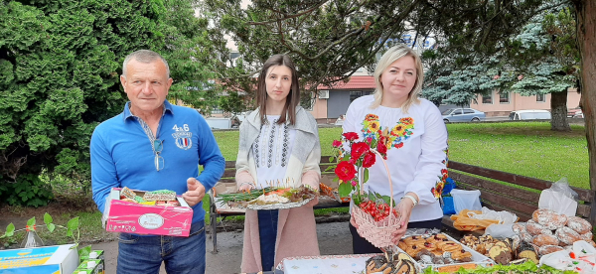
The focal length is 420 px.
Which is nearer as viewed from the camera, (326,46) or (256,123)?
(256,123)

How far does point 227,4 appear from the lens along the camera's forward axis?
480cm

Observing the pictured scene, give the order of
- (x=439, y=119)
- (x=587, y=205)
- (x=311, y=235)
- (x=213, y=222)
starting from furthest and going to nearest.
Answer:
(x=213, y=222)
(x=587, y=205)
(x=311, y=235)
(x=439, y=119)

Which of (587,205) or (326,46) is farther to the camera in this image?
(326,46)

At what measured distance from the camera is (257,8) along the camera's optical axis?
4.67 m

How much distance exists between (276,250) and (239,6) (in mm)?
3108

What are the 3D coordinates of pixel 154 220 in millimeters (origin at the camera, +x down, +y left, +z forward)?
(388, 663, 1953)

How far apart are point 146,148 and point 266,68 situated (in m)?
0.95

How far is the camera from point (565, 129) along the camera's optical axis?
59.9ft

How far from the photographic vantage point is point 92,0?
5.73 m

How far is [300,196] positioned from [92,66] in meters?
4.55

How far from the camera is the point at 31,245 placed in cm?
228

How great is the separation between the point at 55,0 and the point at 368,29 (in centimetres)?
419

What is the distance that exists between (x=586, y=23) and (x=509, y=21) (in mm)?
1807

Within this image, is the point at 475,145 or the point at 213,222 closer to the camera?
the point at 213,222

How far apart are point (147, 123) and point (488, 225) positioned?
3.73 meters

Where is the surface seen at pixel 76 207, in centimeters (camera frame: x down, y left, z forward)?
(113, 352, 674)

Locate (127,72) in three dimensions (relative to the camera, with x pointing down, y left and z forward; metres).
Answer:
(-0.34, 0.90, 2.22)

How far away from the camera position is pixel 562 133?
17516 millimetres

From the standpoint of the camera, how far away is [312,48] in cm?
559

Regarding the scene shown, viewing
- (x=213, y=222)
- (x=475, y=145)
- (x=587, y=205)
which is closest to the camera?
(x=587, y=205)

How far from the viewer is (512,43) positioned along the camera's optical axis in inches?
218

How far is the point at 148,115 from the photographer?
2.38 m
